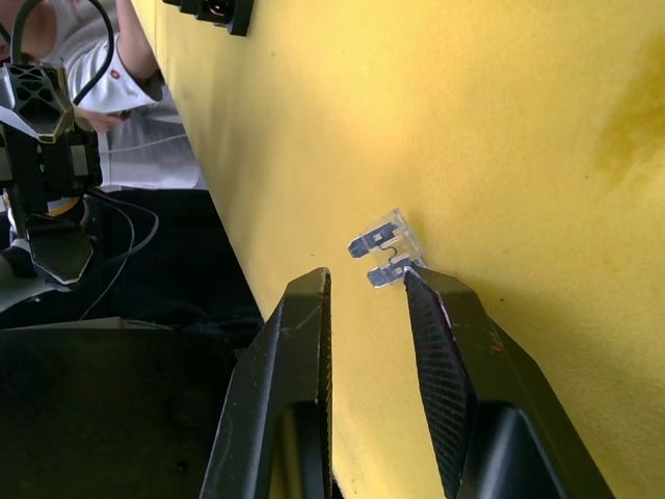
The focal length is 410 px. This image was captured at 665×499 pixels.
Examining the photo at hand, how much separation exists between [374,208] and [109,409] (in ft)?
0.720

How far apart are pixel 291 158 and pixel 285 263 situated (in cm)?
5.0

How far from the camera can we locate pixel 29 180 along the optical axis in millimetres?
217

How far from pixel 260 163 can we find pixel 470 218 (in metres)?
0.132

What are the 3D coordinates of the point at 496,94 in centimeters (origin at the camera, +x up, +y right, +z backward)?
(3.2, 3.4, -8.5)

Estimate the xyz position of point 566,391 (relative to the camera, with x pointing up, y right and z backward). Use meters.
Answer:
(-0.029, 0.046, -0.080)

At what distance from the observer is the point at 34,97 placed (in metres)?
0.181

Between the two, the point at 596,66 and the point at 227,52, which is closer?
the point at 596,66

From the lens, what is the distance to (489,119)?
0.087 metres

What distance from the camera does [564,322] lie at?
79 millimetres

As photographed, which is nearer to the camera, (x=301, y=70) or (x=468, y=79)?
(x=468, y=79)

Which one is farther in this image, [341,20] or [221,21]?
[221,21]

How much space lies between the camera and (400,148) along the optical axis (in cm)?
11.2

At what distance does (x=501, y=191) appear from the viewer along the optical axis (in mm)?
87

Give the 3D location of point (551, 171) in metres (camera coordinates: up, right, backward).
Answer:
(0.014, 0.042, -0.077)

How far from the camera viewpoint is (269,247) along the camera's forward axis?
0.210m

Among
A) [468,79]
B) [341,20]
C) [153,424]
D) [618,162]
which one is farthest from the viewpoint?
[153,424]

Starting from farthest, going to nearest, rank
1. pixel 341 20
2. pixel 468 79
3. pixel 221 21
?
pixel 221 21, pixel 341 20, pixel 468 79

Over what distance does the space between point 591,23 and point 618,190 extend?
1.13 inches

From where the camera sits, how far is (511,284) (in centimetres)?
8.8

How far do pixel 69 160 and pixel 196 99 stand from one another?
0.096 metres

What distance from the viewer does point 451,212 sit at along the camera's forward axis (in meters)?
0.100
